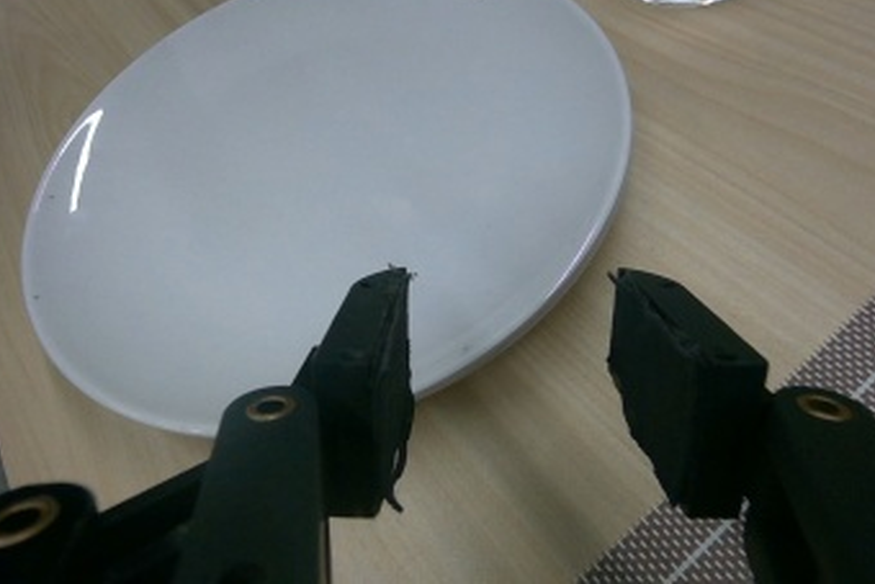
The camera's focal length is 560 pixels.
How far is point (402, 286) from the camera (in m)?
0.09
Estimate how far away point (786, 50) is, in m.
0.20
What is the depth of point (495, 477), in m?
0.14
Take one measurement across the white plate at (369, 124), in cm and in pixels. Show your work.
True span ≈ 19.3 cm
Edge pixels: (23, 245), (628, 134)
Apparent span = √((628 - 23)² + (245 - 134)²) = 615 px
